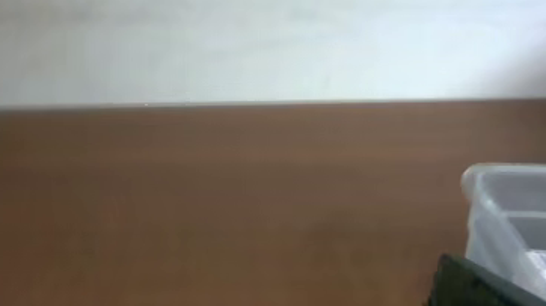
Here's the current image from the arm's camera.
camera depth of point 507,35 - 63.4 centimetres
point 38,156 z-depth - 50.1 centimetres
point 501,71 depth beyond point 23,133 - 11.5 centimetres
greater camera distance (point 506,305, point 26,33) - point 26,33
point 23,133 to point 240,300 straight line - 35.4 centimetres
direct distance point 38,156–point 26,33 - 16.9 centimetres
